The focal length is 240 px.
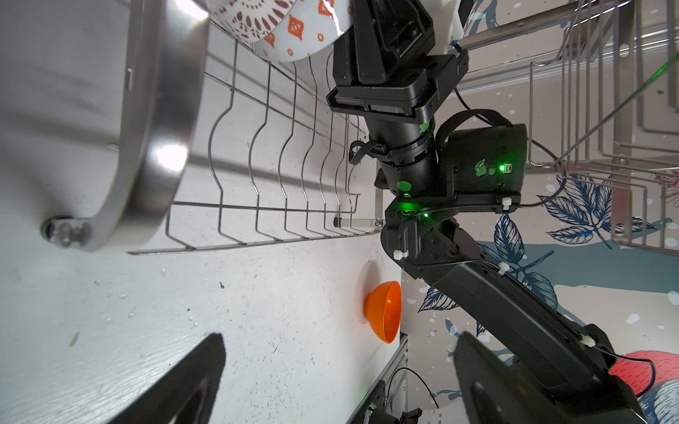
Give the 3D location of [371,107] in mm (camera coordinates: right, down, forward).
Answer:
(25, -72, 184)

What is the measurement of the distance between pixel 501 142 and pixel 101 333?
12.73 inches

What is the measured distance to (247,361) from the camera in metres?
0.26

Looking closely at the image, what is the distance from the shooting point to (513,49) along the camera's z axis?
0.58 meters

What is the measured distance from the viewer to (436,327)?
28.74 inches

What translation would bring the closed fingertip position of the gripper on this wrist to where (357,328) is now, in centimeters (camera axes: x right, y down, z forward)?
(3.9, 17.5, 38.2)

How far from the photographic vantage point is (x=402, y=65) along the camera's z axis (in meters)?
0.16

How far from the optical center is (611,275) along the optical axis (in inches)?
20.80

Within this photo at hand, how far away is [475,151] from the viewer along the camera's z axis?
0.675 feet

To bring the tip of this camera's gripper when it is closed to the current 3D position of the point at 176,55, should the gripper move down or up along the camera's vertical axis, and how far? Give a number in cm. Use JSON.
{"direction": "up", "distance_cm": 8.7}

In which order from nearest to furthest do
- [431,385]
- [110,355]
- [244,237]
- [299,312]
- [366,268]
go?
1. [110,355]
2. [244,237]
3. [299,312]
4. [366,268]
5. [431,385]

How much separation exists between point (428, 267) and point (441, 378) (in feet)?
2.20

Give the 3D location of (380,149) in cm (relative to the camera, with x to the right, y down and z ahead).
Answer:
(3.8, -4.9, 21.9)

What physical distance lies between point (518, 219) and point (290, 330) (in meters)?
0.63

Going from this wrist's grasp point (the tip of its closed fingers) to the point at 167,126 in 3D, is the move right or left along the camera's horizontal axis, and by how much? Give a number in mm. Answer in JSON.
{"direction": "left", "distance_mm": 44}

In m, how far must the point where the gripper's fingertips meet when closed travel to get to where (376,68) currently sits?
0.15

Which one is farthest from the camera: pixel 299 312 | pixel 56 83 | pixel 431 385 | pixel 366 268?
pixel 431 385

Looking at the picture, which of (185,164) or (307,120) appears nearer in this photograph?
(185,164)

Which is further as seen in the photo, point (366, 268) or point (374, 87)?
point (366, 268)

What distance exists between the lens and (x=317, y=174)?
35.5cm

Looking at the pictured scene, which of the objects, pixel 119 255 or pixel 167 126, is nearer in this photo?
pixel 167 126

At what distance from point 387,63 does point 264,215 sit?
19.1 cm

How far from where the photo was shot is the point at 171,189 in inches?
2.67

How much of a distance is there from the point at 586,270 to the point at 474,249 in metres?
0.53

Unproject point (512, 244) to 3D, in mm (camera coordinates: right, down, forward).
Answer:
(460, 92, 629)

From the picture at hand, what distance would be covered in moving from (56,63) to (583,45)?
2.673ft

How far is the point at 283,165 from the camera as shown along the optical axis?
0.29 meters
